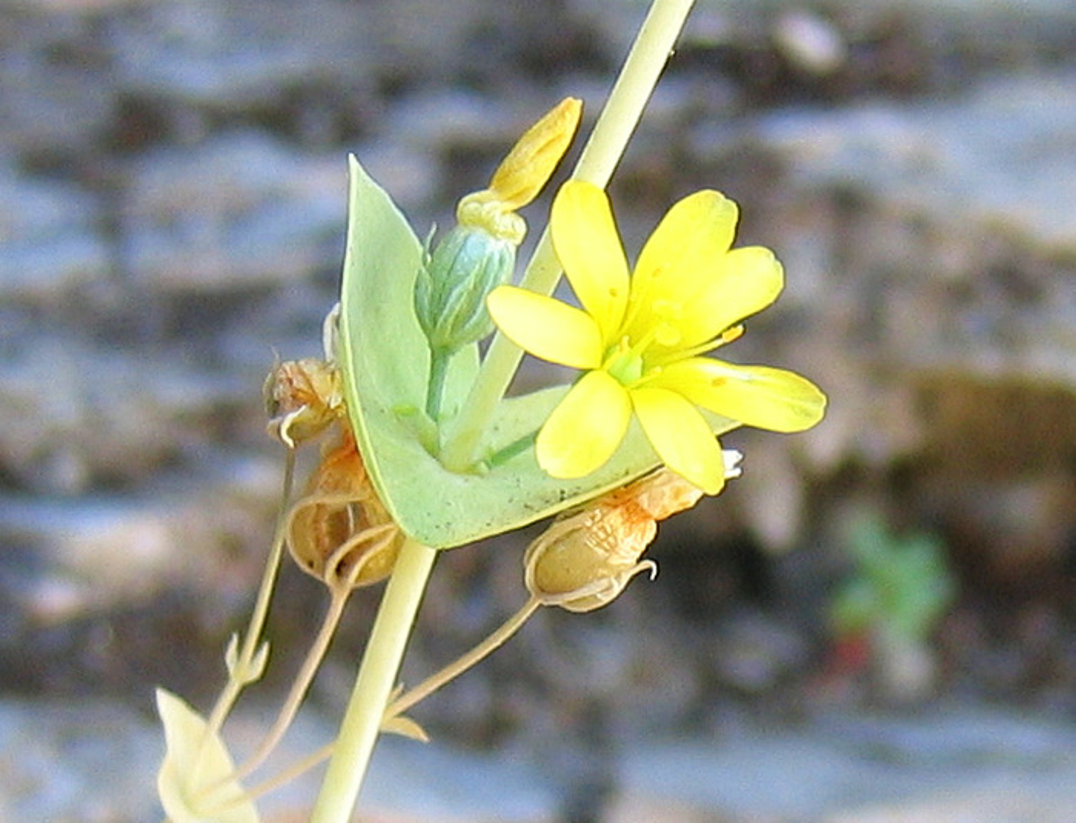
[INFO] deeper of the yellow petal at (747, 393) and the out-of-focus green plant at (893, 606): out-of-focus green plant
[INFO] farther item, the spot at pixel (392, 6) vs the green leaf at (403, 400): spot at pixel (392, 6)
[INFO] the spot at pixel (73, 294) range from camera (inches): 7.2
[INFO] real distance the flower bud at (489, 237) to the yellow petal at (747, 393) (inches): 0.5
